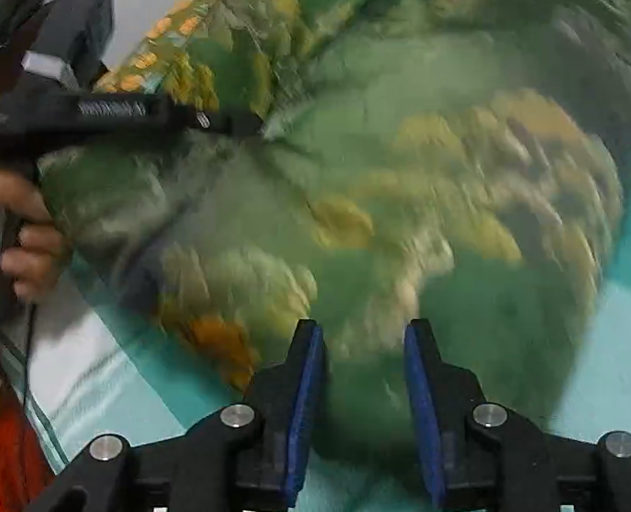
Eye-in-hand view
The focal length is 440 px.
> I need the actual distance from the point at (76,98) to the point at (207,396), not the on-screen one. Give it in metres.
0.159 m
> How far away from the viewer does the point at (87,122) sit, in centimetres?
18.4 cm
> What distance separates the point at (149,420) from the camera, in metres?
0.208 m
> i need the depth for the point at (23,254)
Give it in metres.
0.218 m
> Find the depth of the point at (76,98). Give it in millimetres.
183 mm
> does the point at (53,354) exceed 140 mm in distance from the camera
yes
